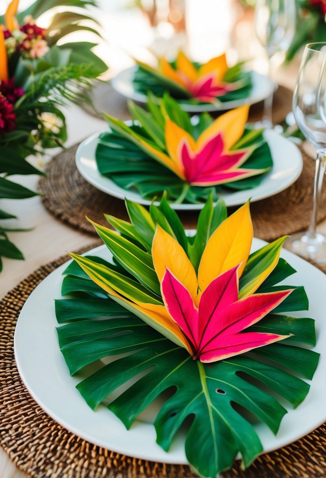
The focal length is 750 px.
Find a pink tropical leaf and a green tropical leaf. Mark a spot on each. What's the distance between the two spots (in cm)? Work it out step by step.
Pink tropical leaf: at (219, 316), depth ≈ 63.0 cm
Green tropical leaf: at (116, 282), depth ≈ 65.4 cm
Difference in the image plane ≈ 9.2 cm
Depth difference = 65.4 - 63.0 = 2.4 cm
Distance = sqrt(difference in the image plane^2 + depth difference^2) = sqrt(9.2^2 + 2.4^2) = 9.5 cm
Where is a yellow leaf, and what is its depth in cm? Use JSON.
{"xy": [141, 309], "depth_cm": 62.4}
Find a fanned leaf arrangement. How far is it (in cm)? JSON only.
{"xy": [182, 153], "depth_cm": 90.0}
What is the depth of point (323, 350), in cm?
64.9
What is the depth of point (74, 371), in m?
0.62
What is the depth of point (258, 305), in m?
0.64
